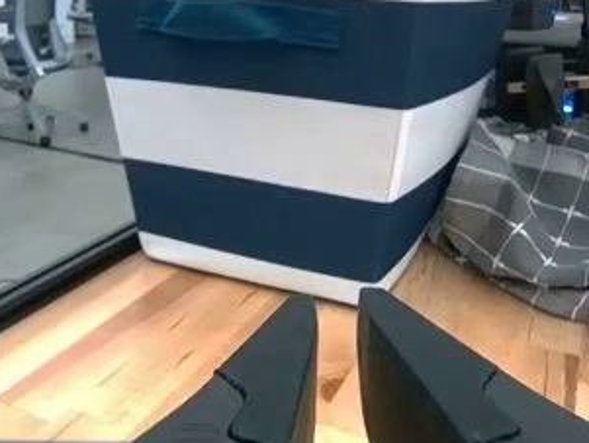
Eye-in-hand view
I want to know how far the spot at (192, 306) is from the spot at (503, 181). [centimeters] Number only.
26.6
how far is it the spot at (184, 6) to the spot at (409, 169)
[centimeters] Number only.
18.8
So how far away from us is the spot at (184, 6) in this picture? [centimeters] Number only.
42.1
Depth estimate for the spot at (409, 169), please. [centimeters] Number only.
44.2
From where the camera is, is the spot at (402, 59) the more distant one compared to the spot at (192, 306)? Answer yes or no.
no
distance from camera to the spot at (192, 30)? [centimeters] Number only.
42.3
